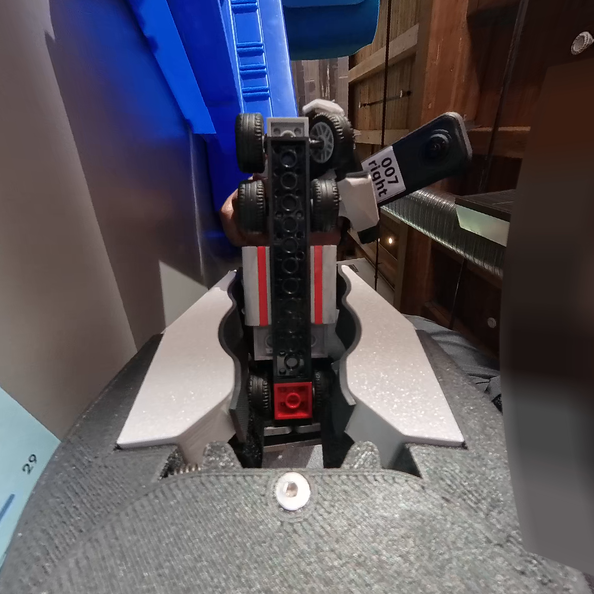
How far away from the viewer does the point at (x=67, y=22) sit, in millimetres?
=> Roughly 102 millimetres.
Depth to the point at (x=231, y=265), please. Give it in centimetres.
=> It's roughly 39.5 centimetres from the lens.
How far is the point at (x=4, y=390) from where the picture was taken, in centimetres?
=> Somewhere near 6.0 centimetres.
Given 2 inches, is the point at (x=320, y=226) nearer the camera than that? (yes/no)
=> No
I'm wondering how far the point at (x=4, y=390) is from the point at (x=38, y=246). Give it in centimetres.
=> approx 3.7 centimetres
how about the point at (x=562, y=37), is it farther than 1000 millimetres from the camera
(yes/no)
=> Yes
